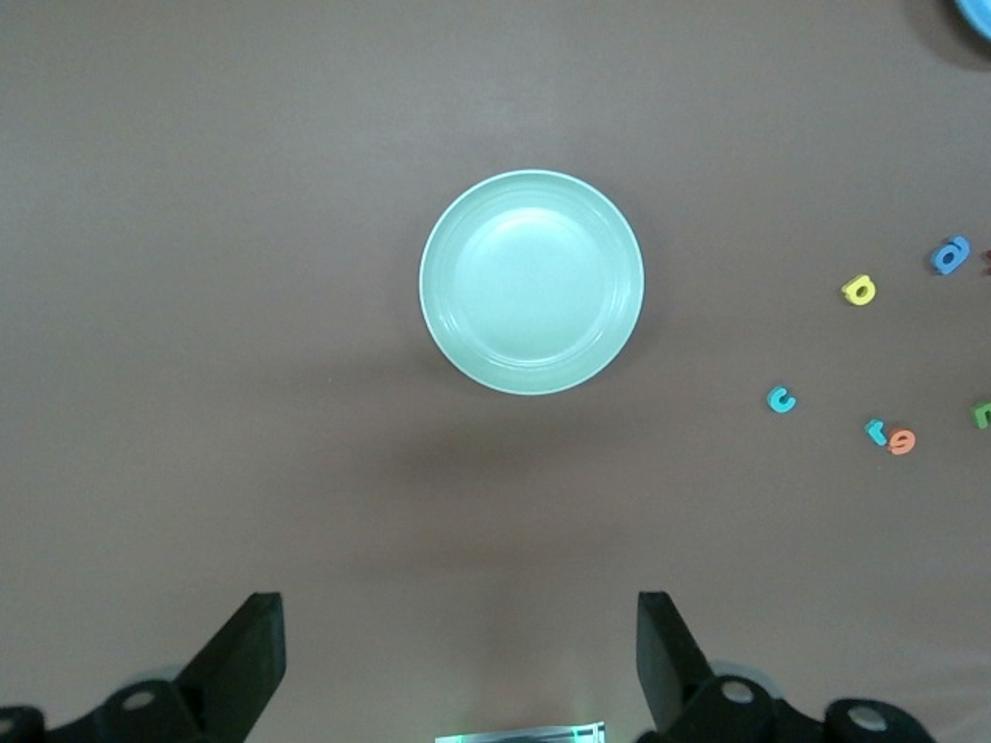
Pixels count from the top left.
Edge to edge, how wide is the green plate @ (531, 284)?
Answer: About 0.198 m across.
